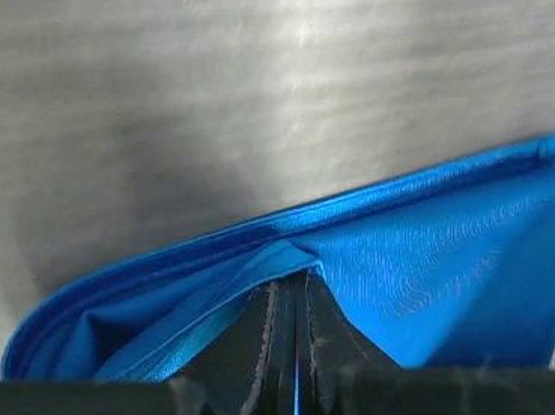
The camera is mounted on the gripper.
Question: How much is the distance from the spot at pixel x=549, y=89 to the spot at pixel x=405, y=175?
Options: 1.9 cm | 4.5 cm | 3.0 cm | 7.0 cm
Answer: 4.5 cm

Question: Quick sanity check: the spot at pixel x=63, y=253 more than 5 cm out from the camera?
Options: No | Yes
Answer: Yes

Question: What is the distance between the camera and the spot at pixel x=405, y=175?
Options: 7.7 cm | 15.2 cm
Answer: 15.2 cm

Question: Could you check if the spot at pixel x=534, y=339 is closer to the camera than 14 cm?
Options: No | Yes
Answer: No

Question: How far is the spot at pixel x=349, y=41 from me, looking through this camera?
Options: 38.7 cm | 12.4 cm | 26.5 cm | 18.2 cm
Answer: 12.4 cm

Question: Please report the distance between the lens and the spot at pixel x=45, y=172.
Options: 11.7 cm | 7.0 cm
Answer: 11.7 cm

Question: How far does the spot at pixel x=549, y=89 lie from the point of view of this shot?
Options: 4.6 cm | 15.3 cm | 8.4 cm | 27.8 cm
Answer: 15.3 cm

